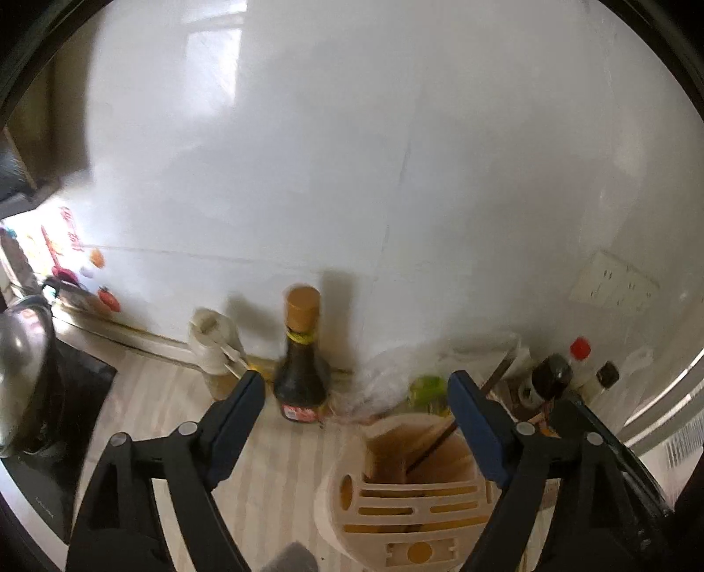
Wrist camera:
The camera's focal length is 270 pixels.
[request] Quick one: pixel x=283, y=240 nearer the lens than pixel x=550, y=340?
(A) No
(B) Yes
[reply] (B)
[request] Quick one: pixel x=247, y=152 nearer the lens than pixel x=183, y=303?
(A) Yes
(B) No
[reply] (A)
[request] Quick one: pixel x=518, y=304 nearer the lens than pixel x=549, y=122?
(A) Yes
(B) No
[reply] (B)
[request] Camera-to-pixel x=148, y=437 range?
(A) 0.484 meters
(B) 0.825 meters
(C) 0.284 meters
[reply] (C)
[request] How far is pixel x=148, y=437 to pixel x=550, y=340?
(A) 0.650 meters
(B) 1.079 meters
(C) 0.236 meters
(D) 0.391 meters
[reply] (A)
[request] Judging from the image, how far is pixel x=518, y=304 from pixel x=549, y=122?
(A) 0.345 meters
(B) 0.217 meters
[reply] (B)
